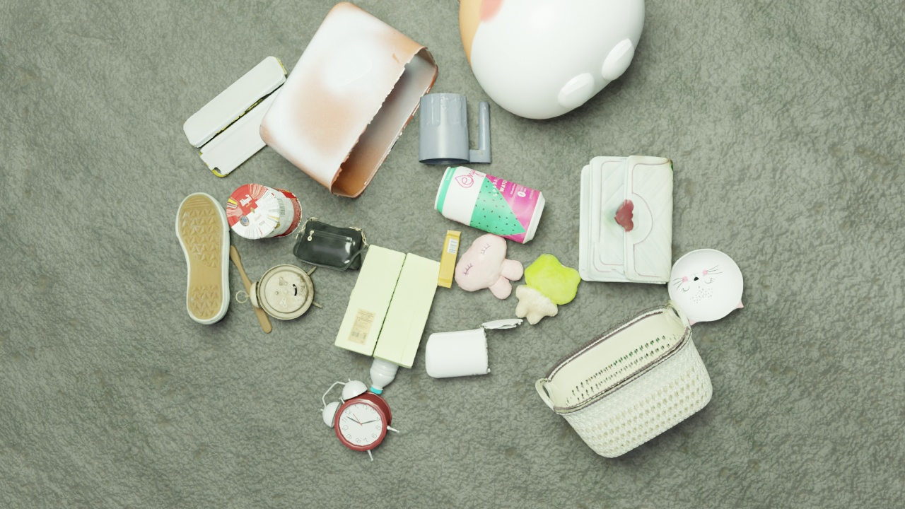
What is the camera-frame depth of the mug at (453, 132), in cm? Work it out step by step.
Edges: (419, 128), (490, 128)
Physical size parallel to the image plane ≈ 11.6 cm
Size in pixels = 490 − 419 = 71 px
Focal length ≈ 650 px
Depth = focal length × physical size / size in pixels = 650 × 11.6 / 71 = 106.2 cm
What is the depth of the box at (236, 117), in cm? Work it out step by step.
Edges: (191, 145), (286, 70)
Physical size parallel to the image plane ≈ 20.8 cm
Size in pixels = √((286 − 191)² + (145 − 70)²) = 121 px
Depth = focal length × physical size / size in pixels = 650 × 20.8 / 121 = 111.7 cm
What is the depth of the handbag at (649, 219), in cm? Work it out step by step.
Edges: (628, 156), (627, 282)
Physical size parallel to the image plane ≈ 19.9 cm
Size in pixels = √((628 − 627)² + (282 − 156)²) = 126 px
Depth = focal length × physical size / size in pixels = 650 × 19.9 / 126 = 102.7 cm
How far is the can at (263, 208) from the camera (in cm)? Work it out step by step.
Edges: (226, 211), (301, 211)
Physical size parallel to the image plane ≈ 12.6 cm
Size in pixels = 301 − 226 = 75 px
Depth = focal length × physical size / size in pixels = 650 × 12.6 / 75 = 109.2 cm
